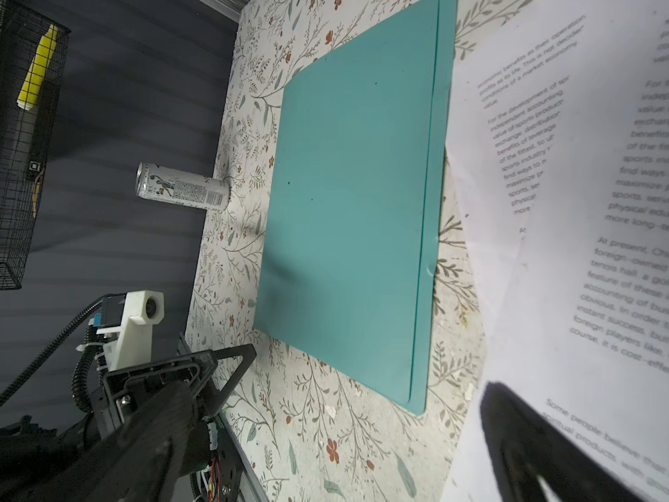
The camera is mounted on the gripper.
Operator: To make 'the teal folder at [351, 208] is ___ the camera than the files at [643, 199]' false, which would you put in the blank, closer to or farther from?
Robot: closer to
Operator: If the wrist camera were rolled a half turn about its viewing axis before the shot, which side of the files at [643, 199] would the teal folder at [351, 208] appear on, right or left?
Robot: right
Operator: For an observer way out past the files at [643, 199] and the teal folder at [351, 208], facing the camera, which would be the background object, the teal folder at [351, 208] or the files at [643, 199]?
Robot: the files
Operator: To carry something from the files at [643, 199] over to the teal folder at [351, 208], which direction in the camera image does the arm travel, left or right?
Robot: left
